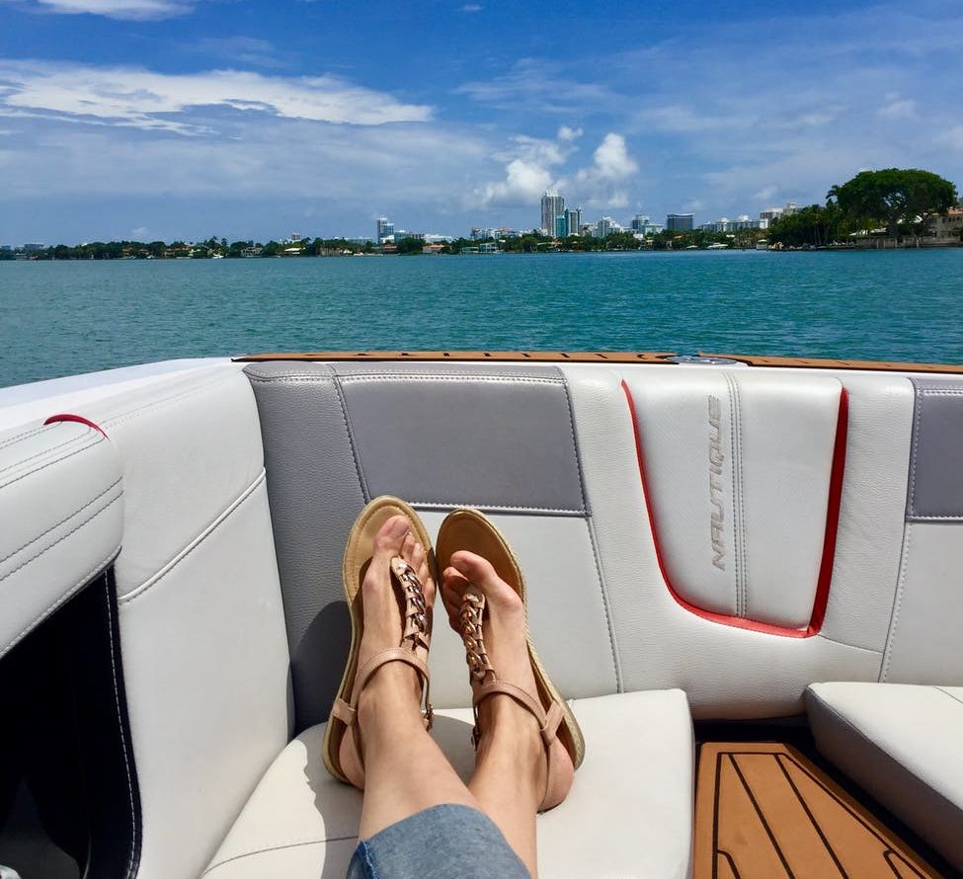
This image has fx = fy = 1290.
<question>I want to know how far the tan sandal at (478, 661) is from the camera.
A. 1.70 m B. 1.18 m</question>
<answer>B.</answer>
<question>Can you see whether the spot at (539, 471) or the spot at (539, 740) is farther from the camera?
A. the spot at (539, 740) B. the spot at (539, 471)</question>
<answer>B.</answer>
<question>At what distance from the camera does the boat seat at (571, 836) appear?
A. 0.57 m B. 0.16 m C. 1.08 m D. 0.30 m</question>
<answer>C.</answer>
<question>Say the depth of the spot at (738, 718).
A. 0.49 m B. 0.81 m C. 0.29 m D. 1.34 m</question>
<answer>D.</answer>
